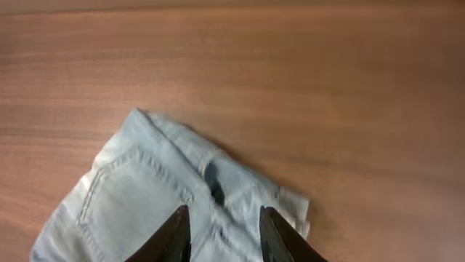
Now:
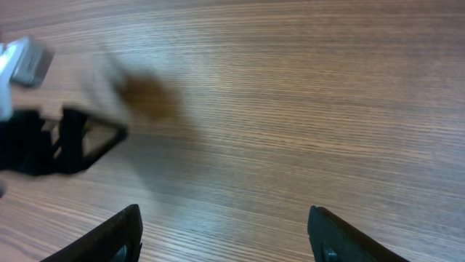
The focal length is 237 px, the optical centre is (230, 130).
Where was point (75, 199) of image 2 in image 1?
out of view
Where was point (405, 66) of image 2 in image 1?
[420, 242]
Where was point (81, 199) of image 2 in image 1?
out of view
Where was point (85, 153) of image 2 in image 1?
out of view
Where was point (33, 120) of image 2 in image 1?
moved
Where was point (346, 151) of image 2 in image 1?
out of view
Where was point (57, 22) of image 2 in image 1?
[84, 136]
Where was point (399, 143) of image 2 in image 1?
out of view
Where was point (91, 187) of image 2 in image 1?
out of view
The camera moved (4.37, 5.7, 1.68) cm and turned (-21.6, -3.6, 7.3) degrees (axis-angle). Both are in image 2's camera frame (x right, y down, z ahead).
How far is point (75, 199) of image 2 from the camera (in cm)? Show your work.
Same point in image 1: out of view, so can't triangulate
Depth ≈ 36.1 cm
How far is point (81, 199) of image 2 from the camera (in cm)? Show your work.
Same point in image 1: out of view, so can't triangulate
Depth ≈ 35.9 cm
